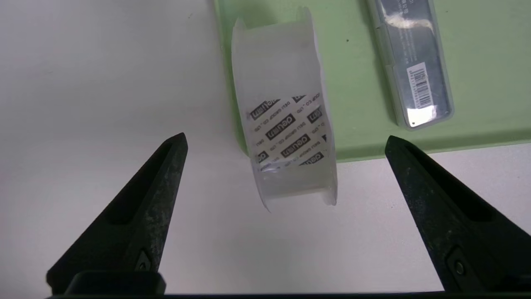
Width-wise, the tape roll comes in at 3 centimetres.
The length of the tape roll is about 8 centimetres.
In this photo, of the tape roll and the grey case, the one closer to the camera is the tape roll.
